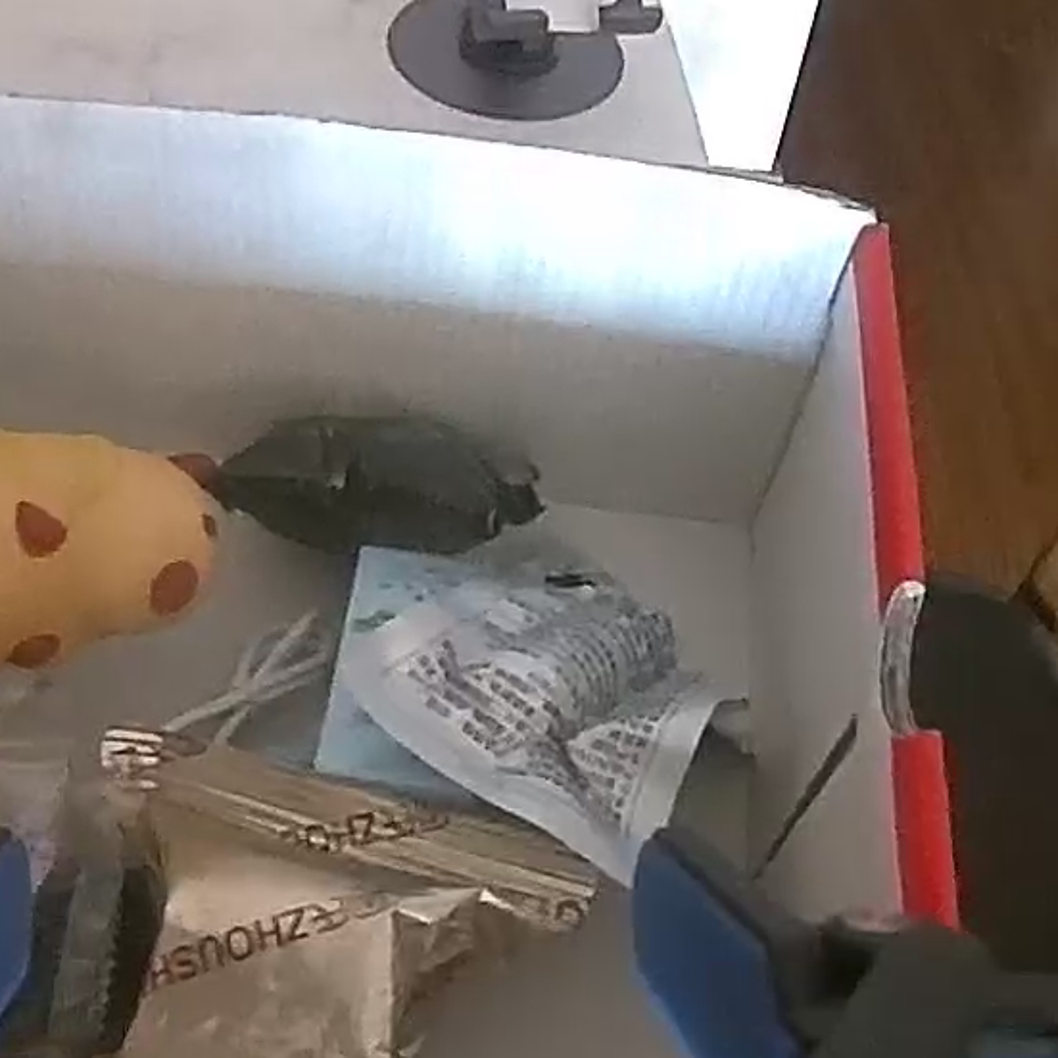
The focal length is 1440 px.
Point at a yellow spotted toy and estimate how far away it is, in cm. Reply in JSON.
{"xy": [35, 557], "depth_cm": 27.2}
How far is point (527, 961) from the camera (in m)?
0.298
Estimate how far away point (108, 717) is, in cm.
32.9
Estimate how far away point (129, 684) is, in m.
0.335
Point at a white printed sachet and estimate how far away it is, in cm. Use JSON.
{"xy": [525, 682], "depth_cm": 27.0}
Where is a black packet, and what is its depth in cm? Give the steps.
Position in the image: (381, 480)
Edge pixels: (374, 415), (374, 548)
Size in pixels = 548 − 415 = 133 px
Physical size ≈ 3.1 cm
Depth = focal length × physical size / size in pixels = 1440 × 3.1 / 133 = 33.6 cm
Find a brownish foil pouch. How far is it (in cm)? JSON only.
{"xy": [294, 980], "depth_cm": 23.1}
